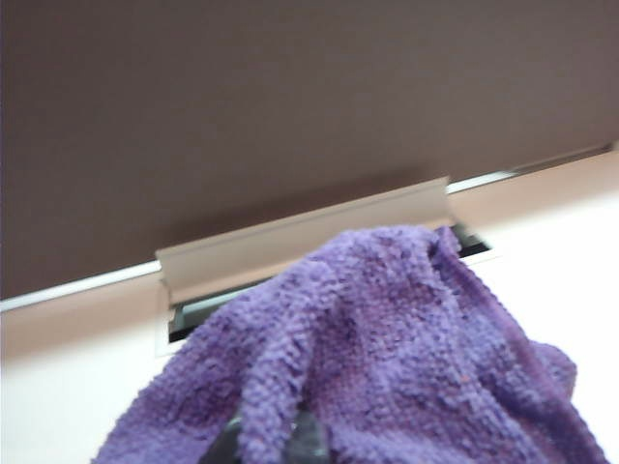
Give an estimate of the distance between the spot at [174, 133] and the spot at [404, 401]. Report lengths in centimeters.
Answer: 45
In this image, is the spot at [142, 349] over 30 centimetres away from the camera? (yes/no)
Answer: Yes.
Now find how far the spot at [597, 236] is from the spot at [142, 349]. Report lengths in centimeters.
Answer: 52
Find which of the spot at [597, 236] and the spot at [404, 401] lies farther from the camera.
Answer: spot at [597, 236]
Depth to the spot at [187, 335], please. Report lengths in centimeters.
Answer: 47
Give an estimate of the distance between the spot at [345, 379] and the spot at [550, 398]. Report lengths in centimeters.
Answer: 5
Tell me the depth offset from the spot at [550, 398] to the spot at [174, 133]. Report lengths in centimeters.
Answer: 38
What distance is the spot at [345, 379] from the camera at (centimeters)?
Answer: 10
